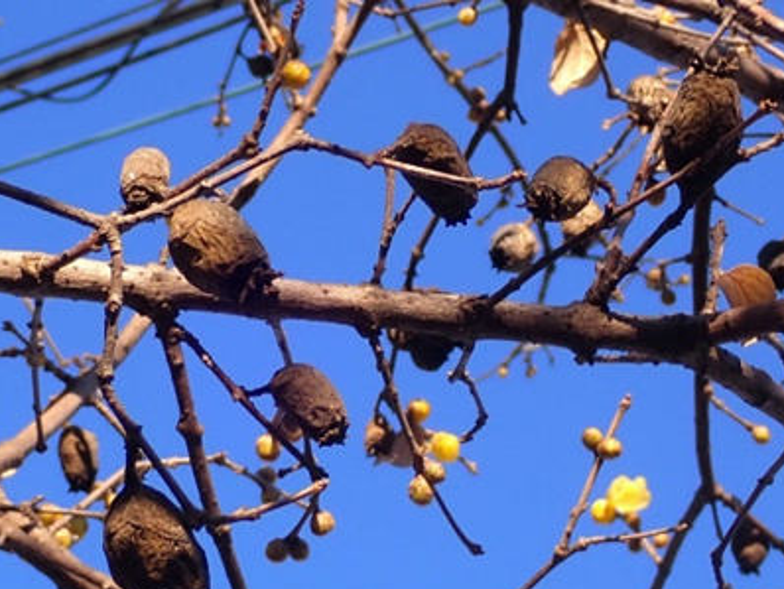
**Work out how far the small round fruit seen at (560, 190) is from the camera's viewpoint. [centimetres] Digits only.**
55.5

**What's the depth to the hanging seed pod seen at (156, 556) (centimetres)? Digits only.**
50.8

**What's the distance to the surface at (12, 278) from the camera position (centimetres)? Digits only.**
56.1

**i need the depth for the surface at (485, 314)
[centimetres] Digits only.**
57.3

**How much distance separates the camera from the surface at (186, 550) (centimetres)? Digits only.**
50.9

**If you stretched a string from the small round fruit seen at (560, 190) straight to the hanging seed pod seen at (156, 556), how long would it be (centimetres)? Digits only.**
15.5

